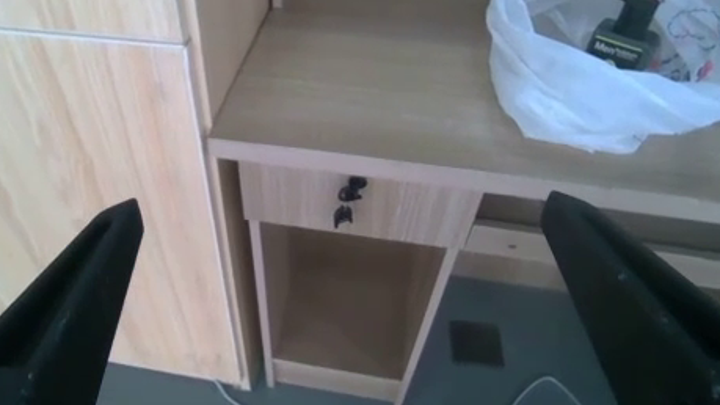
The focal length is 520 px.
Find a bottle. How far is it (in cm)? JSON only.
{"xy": [625, 43], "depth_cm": 56.3}
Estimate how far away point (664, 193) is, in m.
0.497
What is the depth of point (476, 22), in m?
0.697
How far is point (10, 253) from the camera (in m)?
0.752
